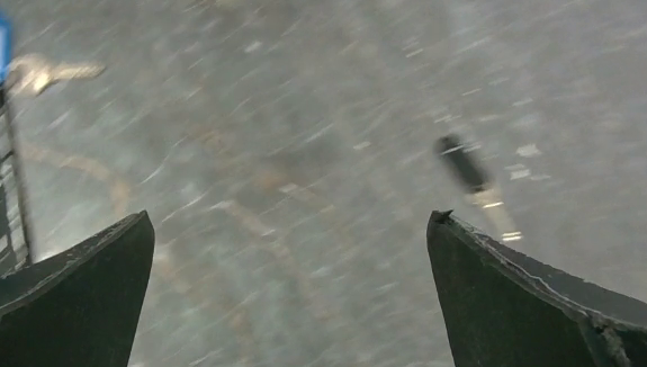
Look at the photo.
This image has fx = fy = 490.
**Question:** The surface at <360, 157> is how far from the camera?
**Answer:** 13.3 in

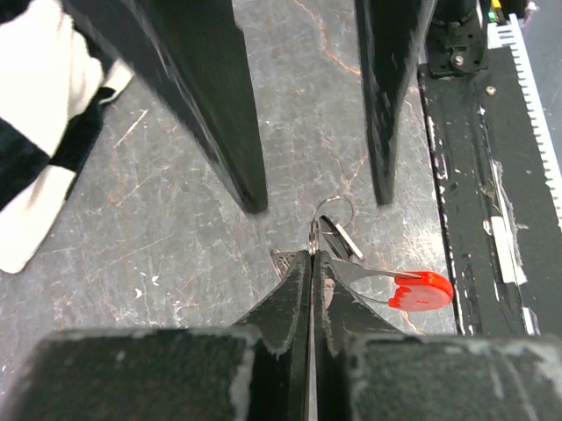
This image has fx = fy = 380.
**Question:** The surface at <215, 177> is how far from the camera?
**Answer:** 19.1 in

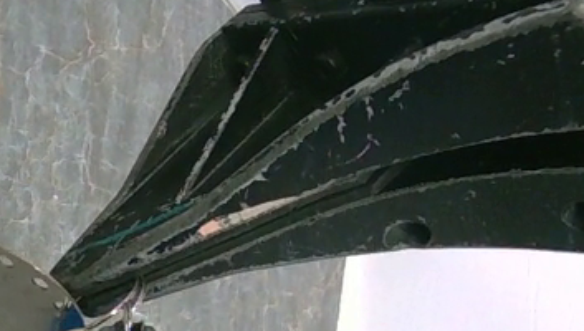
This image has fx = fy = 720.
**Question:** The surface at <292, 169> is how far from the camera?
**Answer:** 5.8 in

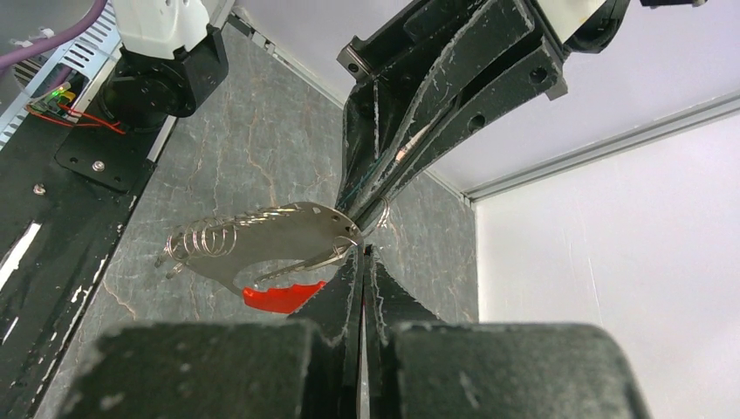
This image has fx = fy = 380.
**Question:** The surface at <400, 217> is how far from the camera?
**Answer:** 29.1 in

